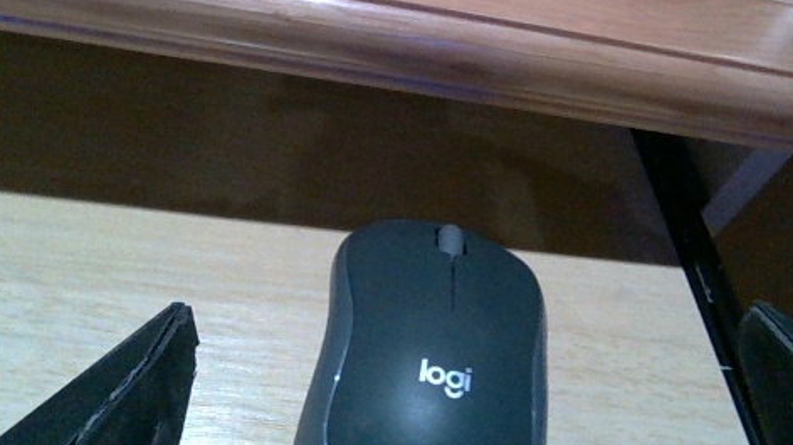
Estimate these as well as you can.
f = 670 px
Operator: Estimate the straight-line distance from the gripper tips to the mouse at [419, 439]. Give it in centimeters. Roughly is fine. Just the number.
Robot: 5
